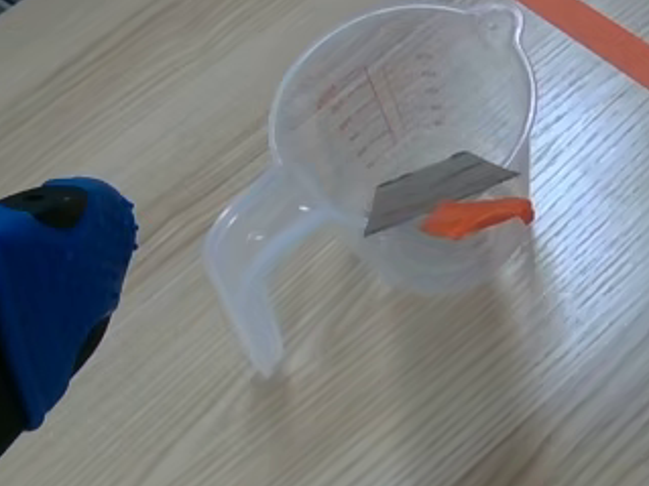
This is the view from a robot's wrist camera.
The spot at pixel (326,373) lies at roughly 328 millimeters from the camera.
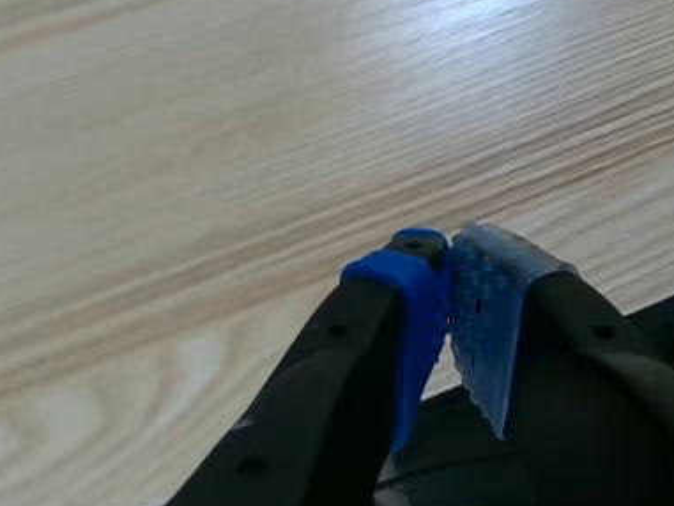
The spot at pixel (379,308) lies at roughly 98 millimeters from the camera.
